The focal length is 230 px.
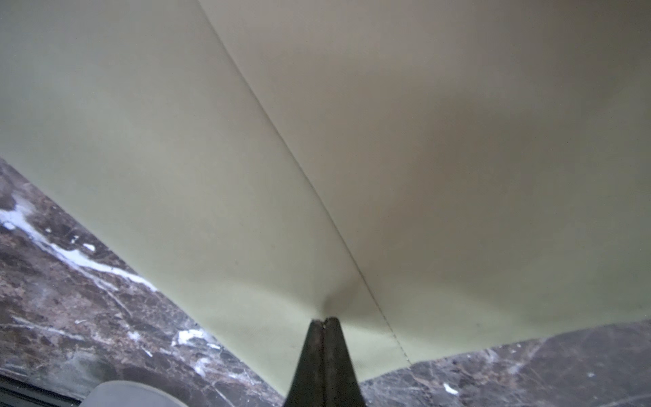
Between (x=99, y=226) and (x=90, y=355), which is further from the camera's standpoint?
(x=90, y=355)

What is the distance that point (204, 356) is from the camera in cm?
13.7

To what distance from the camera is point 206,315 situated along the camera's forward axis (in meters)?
0.121

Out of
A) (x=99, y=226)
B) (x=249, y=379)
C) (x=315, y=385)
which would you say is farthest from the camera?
(x=249, y=379)

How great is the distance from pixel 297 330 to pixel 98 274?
0.108 meters

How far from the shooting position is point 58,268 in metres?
0.121

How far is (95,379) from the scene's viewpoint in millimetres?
164

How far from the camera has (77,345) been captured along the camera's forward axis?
14.9 cm

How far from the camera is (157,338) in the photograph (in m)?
0.136

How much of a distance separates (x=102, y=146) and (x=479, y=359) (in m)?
0.184

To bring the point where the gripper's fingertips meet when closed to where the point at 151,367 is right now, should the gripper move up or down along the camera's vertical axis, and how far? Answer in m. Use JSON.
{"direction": "down", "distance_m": 0.050}

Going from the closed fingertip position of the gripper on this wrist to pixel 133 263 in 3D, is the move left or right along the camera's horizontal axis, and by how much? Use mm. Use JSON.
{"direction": "left", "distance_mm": 93}

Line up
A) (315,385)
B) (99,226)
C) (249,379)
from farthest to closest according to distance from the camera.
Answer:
(249,379), (99,226), (315,385)

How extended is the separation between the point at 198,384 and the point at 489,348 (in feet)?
0.567

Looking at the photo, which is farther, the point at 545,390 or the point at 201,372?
the point at 201,372

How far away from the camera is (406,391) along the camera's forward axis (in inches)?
4.98

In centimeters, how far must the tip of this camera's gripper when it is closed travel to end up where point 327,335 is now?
1.5

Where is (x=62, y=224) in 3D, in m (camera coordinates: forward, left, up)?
(0.108, 0.126, -0.010)

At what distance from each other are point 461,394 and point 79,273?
213 mm

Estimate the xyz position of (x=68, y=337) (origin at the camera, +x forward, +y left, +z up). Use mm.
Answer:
(146, 166, -81)

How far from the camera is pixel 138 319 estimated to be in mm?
130

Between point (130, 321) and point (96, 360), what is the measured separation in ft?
0.198

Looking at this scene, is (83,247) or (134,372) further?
(134,372)

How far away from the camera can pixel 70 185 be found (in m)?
0.096

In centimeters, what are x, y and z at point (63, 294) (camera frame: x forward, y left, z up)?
(13.0, 15.0, -4.9)

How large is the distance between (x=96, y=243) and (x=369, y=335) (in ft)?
0.458

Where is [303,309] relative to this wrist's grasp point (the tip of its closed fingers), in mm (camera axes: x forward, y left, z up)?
(16, 9, 2)
